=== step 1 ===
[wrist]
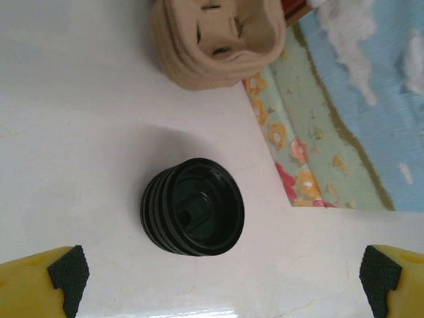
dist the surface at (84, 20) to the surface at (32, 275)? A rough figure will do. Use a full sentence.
In the real scene, the surface at (84, 20) and the surface at (32, 275) are separated by 299 mm, point to point.
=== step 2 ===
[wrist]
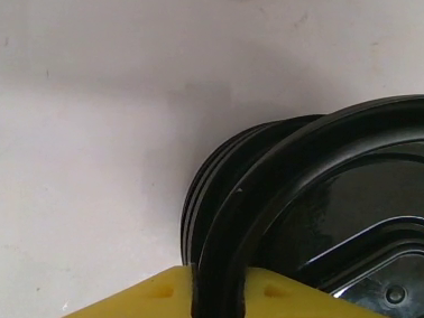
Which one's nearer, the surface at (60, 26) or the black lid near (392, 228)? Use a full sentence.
Of the surface at (60, 26) and the black lid near (392, 228), nearest the camera position is the black lid near (392, 228).
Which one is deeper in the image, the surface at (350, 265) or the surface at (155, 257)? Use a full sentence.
As for the surface at (155, 257) and the surface at (350, 265), the farther away is the surface at (155, 257).
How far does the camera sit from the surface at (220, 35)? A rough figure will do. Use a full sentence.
The distance from the camera to the surface at (220, 35) comes out to 191 mm.
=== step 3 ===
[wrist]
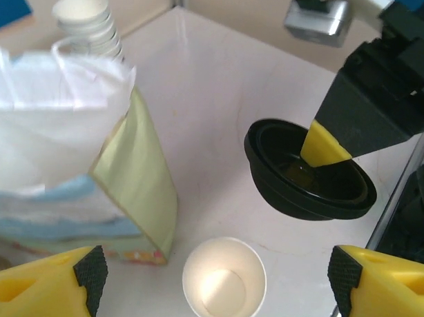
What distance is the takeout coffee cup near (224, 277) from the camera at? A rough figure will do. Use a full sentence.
The picture puts the takeout coffee cup near (224, 277) at a depth of 382 mm.
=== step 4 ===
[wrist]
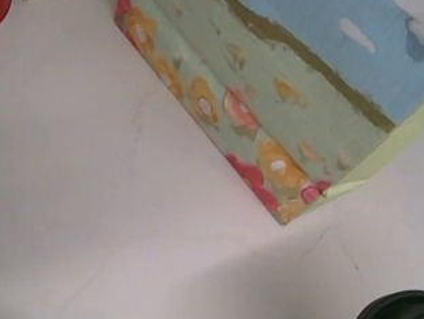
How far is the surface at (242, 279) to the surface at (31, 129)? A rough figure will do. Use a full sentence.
The Euclidean distance from the surface at (242, 279) to the surface at (31, 129) measures 178 mm.
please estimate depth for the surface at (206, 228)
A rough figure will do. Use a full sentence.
The surface at (206, 228) is at a depth of 376 mm.
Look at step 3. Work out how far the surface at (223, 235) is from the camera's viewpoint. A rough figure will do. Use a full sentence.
The camera sees the surface at (223, 235) at a depth of 416 mm.
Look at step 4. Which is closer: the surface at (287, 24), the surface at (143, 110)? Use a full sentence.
Of the surface at (287, 24) and the surface at (143, 110), the camera is closer to the surface at (287, 24).
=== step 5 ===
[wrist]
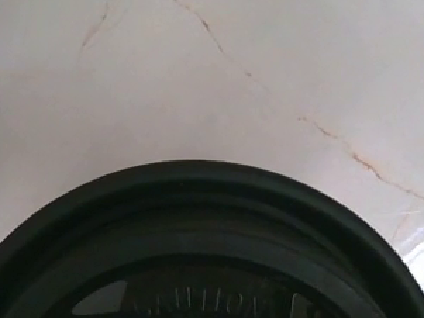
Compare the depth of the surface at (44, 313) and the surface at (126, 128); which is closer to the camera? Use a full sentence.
Looking at the surface at (44, 313) and the surface at (126, 128), the camera sits closer to the surface at (44, 313).
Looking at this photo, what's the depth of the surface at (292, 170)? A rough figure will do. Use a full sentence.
The distance from the camera to the surface at (292, 170) comes out to 203 mm.
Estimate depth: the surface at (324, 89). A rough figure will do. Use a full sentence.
Looking through the camera, the surface at (324, 89) is about 204 mm away.
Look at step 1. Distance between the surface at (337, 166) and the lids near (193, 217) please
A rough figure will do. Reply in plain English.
Straight-line distance, the surface at (337, 166) to the lids near (193, 217): 167 mm.
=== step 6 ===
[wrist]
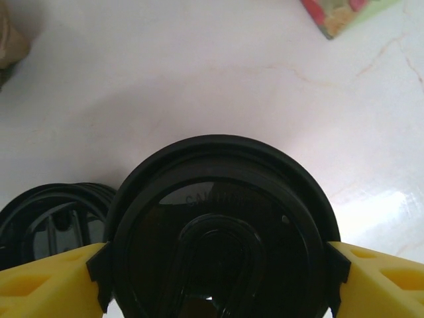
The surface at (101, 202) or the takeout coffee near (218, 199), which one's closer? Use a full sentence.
Of the surface at (101, 202) and the takeout coffee near (218, 199), the one nearer the lens is the takeout coffee near (218, 199).
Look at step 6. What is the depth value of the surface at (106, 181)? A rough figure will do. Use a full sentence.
The estimated depth of the surface at (106, 181) from the camera is 214 mm.
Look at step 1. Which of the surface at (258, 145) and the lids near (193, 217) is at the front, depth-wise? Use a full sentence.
Checking the surface at (258, 145) against the lids near (193, 217), the one with less depth is the lids near (193, 217).
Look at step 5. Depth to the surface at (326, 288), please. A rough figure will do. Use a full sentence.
Seen from the camera, the surface at (326, 288) lies at a depth of 80 mm.
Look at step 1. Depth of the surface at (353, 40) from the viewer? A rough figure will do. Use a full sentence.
Relative to the camera, the surface at (353, 40) sits at a depth of 238 mm.
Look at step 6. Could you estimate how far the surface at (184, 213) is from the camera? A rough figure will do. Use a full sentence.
As far as I can tell, the surface at (184, 213) is 85 mm from the camera.
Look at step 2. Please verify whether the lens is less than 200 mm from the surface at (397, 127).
Yes
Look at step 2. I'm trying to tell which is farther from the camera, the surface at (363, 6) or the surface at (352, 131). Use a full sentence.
Comparing how far the surface at (363, 6) and the surface at (352, 131) are from the camera, the farther is the surface at (363, 6).
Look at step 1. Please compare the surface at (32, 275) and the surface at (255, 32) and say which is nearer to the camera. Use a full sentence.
Measured from the camera, the closer of the surface at (32, 275) and the surface at (255, 32) is the surface at (32, 275).
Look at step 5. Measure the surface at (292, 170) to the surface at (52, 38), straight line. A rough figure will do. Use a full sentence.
The distance from the surface at (292, 170) to the surface at (52, 38) is 98 mm.
